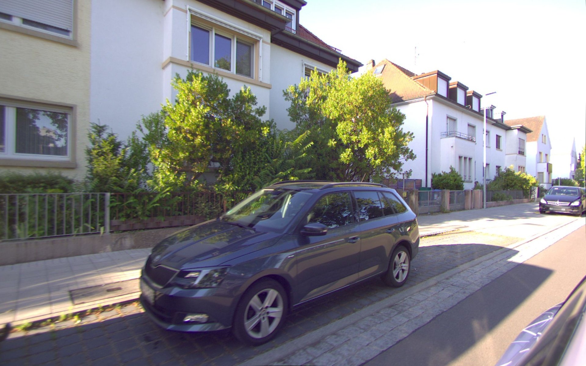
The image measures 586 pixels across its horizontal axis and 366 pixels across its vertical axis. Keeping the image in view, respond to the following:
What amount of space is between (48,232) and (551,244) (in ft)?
37.0

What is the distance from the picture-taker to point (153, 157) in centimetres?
652

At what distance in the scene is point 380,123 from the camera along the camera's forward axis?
971cm

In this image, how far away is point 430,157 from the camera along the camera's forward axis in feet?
69.3

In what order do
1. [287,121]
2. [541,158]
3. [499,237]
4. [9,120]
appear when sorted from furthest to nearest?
[541,158] → [287,121] → [499,237] → [9,120]

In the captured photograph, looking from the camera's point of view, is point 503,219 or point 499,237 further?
point 503,219

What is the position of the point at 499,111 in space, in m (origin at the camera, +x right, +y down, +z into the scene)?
(23.49, -7.27, 33.81)

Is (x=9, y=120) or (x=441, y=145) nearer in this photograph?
(x=9, y=120)

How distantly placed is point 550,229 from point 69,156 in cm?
1507

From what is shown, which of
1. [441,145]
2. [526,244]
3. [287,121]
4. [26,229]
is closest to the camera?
[26,229]

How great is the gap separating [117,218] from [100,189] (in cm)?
64

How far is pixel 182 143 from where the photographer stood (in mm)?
6501

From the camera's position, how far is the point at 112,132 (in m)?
7.23

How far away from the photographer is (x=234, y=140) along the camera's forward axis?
24.5ft

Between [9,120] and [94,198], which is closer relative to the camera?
[94,198]

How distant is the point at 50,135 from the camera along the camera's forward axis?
7.92 metres

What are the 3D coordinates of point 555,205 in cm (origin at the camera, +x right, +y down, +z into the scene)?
(1458, 134, 1660)

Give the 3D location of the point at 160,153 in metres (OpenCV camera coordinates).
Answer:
(-2.86, -0.55, 6.76)

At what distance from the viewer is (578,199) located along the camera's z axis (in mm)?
16137

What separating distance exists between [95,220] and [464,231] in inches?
399

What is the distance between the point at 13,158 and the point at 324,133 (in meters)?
8.19

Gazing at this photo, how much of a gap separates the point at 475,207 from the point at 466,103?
13.2 m

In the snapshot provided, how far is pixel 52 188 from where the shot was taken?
590 centimetres
